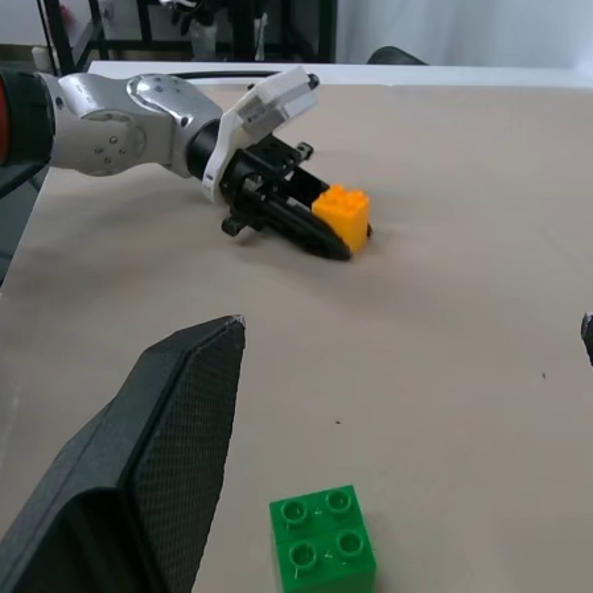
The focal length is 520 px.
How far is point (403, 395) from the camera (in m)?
0.271
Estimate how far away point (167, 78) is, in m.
0.398
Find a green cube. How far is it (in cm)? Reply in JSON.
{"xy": [322, 546], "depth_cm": 17.2}
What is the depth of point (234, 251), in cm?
36.4
